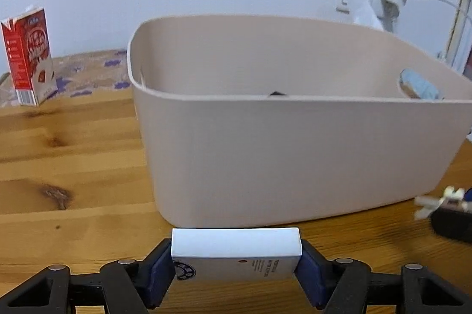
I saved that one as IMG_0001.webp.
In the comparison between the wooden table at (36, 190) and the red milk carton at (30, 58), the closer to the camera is the wooden table.
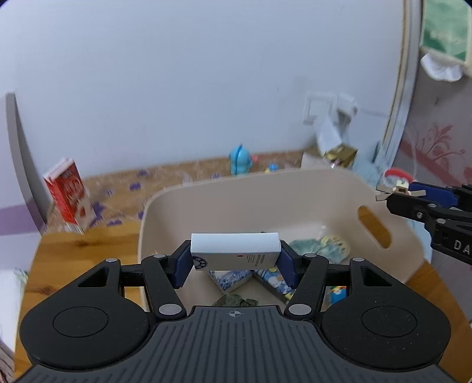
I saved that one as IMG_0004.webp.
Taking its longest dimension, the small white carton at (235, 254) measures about 5.4 centimetres.
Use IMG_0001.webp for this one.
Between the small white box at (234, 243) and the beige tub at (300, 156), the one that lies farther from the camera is the beige tub.
